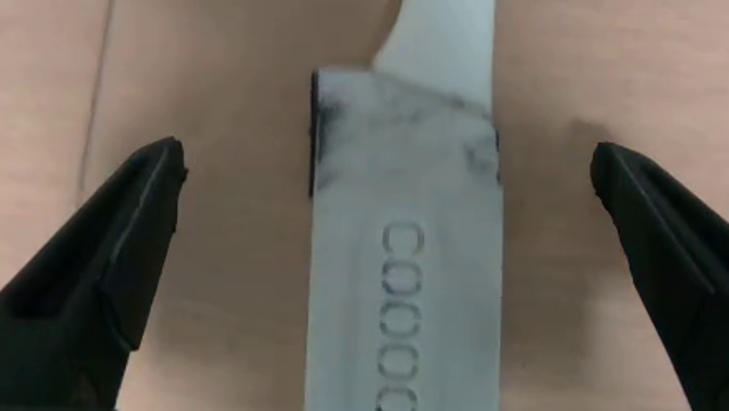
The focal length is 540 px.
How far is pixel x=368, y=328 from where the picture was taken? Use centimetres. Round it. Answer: 13 cm
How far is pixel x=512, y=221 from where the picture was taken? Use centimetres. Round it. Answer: 16 cm
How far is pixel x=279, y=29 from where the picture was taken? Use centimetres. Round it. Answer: 16 cm
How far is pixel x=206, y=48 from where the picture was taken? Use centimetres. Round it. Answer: 16 cm
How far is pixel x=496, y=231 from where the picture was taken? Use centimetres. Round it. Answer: 14 cm
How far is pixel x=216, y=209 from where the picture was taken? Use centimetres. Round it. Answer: 16 cm
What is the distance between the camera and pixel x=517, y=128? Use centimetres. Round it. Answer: 17 cm
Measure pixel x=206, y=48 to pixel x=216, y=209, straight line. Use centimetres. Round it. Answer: 5 cm
